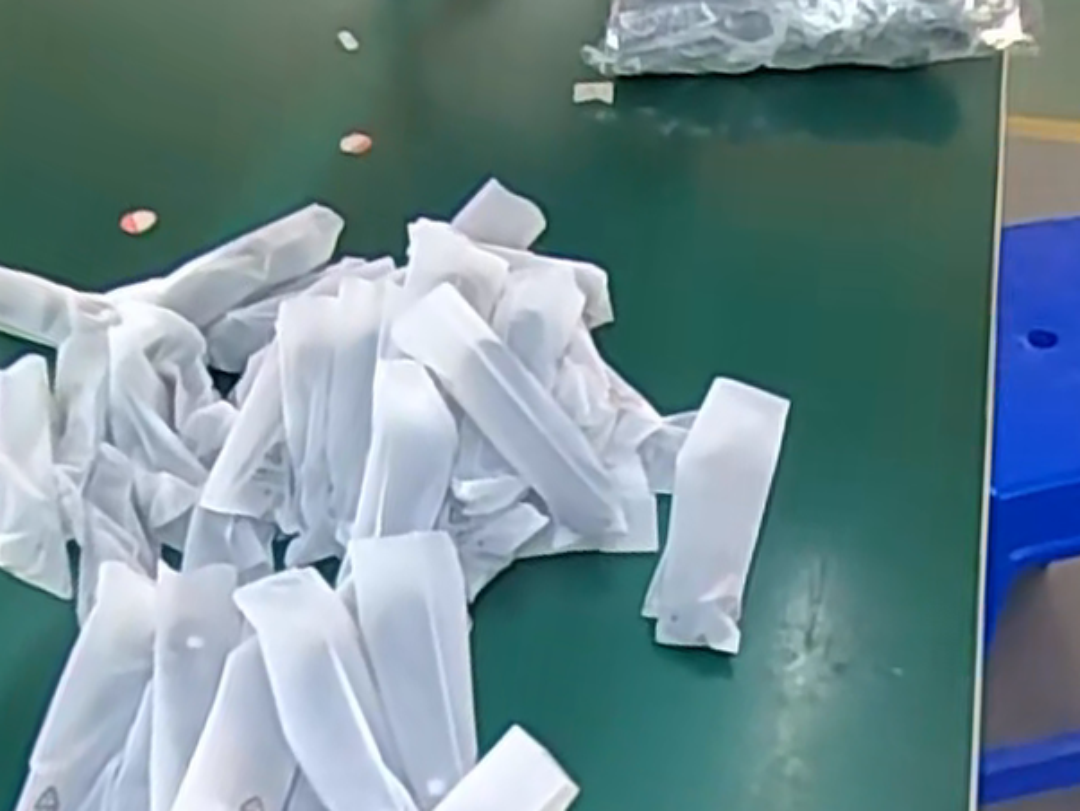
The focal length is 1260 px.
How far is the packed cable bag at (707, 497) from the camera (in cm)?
65.7
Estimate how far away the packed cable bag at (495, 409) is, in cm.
64.7
